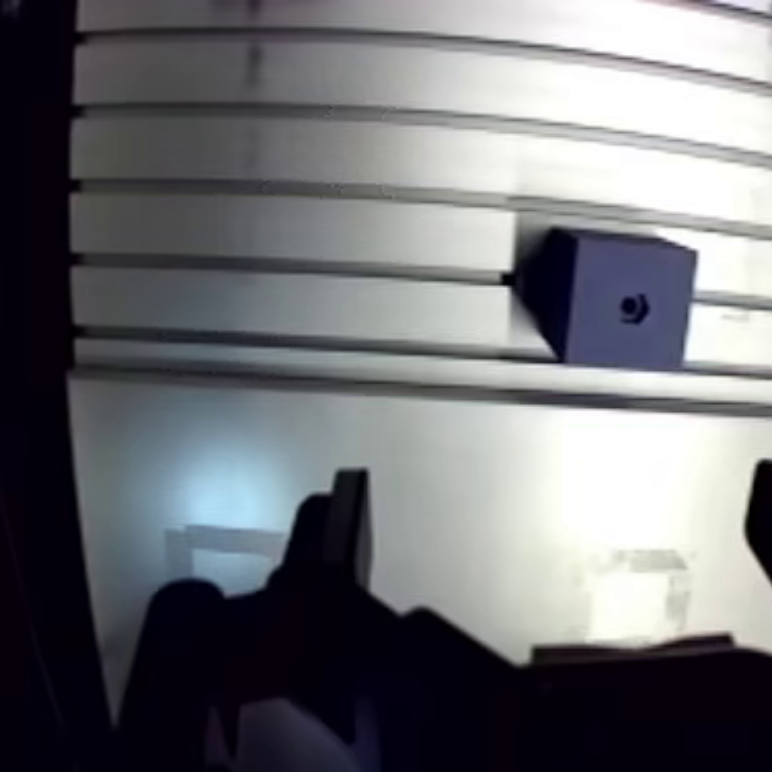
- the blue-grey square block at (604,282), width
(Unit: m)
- 0.074m
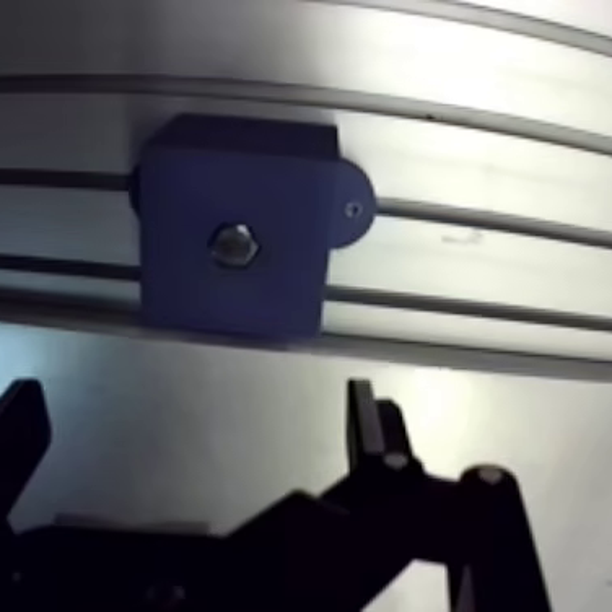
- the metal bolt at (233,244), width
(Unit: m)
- 0.018m
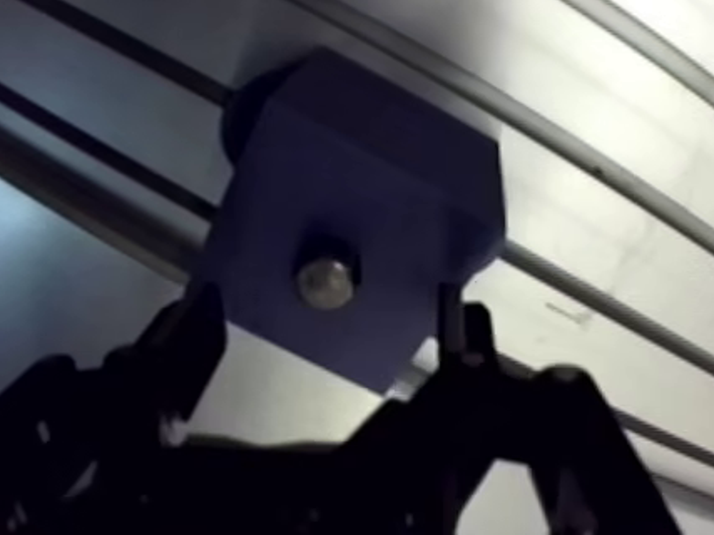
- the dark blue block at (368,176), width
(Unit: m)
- 0.072m
